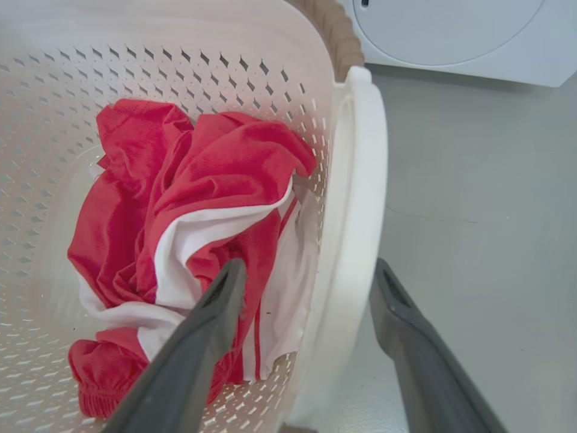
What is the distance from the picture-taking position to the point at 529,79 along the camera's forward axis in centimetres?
20.0

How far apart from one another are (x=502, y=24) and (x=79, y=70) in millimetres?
270

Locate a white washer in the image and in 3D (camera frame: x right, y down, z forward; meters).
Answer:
(456, 30), at (0.104, -0.115, 0.176)

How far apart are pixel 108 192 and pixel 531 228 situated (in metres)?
0.319

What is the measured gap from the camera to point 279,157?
15.1 centimetres

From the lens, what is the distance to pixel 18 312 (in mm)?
222

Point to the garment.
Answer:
[186, 181]

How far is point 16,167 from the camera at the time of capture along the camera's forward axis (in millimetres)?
227

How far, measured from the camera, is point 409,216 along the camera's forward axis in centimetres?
24.4

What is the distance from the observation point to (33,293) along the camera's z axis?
0.771 ft

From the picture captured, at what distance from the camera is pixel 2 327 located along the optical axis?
211 mm

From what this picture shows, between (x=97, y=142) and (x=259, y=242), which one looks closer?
(x=259, y=242)

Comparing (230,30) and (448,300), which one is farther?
(448,300)

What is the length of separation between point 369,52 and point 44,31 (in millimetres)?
210

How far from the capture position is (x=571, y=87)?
0.240 meters

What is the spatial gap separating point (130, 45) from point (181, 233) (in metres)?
0.126

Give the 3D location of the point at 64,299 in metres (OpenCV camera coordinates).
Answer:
(-0.179, 0.066, 0.238)

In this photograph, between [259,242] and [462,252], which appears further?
[462,252]

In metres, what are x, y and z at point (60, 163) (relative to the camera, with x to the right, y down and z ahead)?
(-0.188, -0.044, 0.247)

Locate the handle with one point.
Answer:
(342,40)
